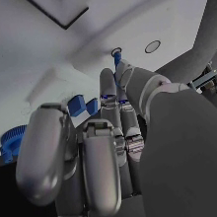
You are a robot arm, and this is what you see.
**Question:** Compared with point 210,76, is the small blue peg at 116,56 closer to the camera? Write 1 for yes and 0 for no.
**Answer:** 1

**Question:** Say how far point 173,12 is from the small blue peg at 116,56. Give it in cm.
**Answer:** ~7.2cm

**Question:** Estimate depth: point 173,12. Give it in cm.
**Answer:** 11.5cm.

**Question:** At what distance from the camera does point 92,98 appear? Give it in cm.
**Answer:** Point 92,98 sits about 21.4cm away.

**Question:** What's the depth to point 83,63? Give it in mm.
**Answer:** 137mm.

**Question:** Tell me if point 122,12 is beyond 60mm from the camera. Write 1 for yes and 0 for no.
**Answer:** 1

